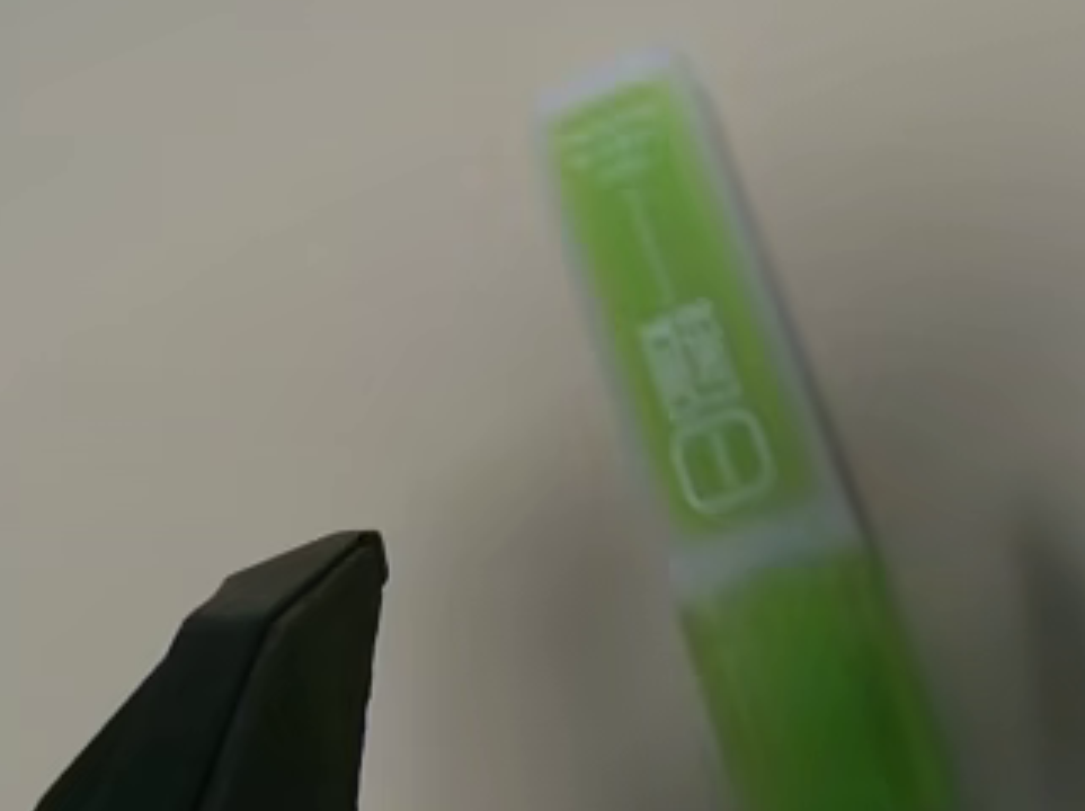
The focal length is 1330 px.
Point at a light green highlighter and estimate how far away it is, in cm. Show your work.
Position in the image: (792, 630)
Opposite edges: (651, 489), (823, 429)
Span in the image = sqrt((823 - 651)**2 + (489 - 429)**2) = 182 px
Physical span ~ 2.4 cm
Depth = focal length * physical span / span in the image = 1330 * 2.4 / 182 = 17.5 cm
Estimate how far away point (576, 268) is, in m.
0.188
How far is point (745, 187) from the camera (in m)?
0.184
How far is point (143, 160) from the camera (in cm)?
21.2
